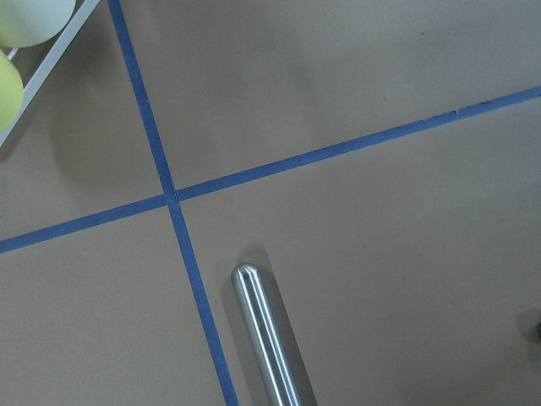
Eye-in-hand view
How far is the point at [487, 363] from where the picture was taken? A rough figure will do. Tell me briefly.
Close to 35 centimeters.
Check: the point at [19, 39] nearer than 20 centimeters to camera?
no
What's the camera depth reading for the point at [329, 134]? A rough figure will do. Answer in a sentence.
It's 35 centimeters away.
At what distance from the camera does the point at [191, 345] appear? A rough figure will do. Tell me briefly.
32 centimeters or so.
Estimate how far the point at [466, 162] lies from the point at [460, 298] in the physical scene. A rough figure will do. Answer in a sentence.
The distance is about 12 centimeters.
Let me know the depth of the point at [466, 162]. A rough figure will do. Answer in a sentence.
It's roughly 36 centimeters from the lens.
